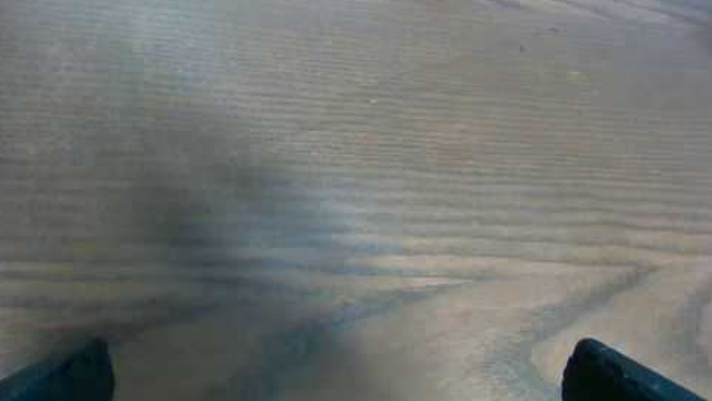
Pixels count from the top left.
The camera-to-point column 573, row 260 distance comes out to 24.1 centimeters.
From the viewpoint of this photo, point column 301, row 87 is 23.7 centimeters away.
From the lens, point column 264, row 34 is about 24.5 centimeters away.
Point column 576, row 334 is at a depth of 22.2 centimeters.
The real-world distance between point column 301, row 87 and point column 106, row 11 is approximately 10.0 centimeters.
